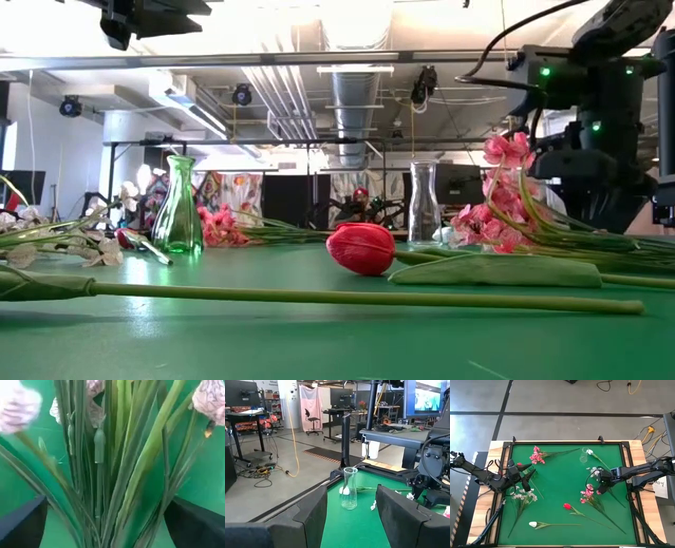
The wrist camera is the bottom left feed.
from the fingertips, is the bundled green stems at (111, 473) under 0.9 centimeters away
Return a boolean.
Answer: false
